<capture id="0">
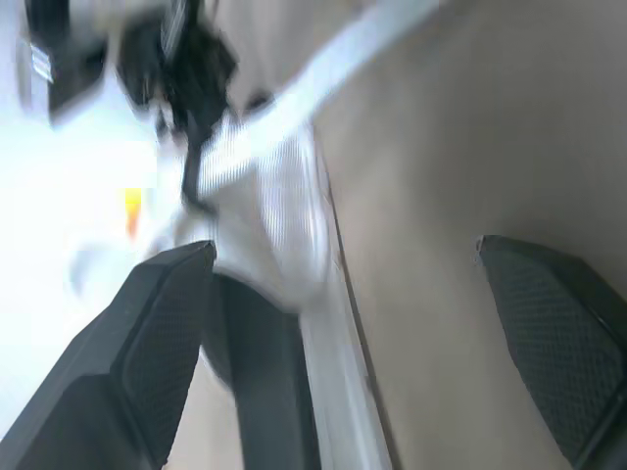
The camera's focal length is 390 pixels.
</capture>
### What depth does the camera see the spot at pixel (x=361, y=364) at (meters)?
About 0.143 metres

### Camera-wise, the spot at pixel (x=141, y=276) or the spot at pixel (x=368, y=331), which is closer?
The spot at pixel (x=141, y=276)

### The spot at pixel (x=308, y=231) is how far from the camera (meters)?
About 0.182 metres

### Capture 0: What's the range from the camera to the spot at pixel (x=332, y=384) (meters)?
About 0.142 metres

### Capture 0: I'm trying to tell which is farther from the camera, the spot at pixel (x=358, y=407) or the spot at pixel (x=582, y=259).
The spot at pixel (x=358, y=407)

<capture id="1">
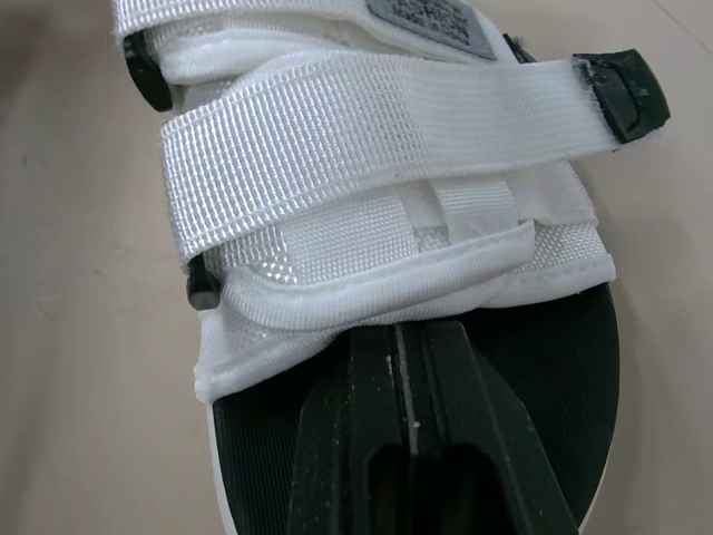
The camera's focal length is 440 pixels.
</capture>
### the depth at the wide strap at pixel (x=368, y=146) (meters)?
About 0.075 metres

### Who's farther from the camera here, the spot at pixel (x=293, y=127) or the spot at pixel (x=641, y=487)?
The spot at pixel (x=641, y=487)

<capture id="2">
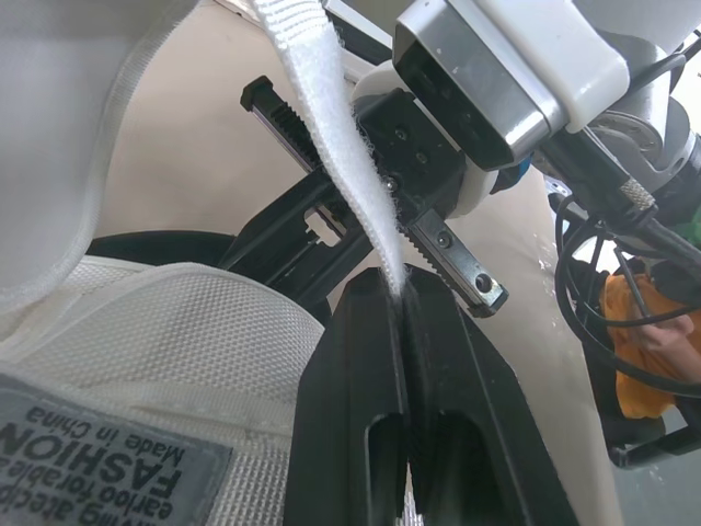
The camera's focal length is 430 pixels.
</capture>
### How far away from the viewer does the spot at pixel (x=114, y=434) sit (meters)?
About 0.072 metres

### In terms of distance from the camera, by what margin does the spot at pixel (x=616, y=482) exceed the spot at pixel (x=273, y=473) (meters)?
About 0.140 metres

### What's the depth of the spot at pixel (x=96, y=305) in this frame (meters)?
About 0.095 metres

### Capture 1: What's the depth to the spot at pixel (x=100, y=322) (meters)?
About 0.126 metres

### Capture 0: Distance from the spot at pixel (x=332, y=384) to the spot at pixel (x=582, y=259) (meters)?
About 0.096 metres

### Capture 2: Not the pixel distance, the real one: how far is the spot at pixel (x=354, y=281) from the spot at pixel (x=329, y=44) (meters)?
About 0.042 metres

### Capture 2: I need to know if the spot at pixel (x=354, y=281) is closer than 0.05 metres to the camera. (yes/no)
No

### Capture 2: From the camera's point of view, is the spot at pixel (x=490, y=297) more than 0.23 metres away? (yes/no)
No

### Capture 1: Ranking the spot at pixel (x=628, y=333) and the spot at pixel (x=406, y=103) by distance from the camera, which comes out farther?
The spot at pixel (x=628, y=333)

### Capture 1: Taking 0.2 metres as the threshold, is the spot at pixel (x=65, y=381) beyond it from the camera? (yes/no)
No

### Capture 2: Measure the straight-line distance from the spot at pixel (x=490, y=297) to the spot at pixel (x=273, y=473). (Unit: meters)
About 0.087 metres

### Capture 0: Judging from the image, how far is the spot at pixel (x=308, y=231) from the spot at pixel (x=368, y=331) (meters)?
About 0.057 metres

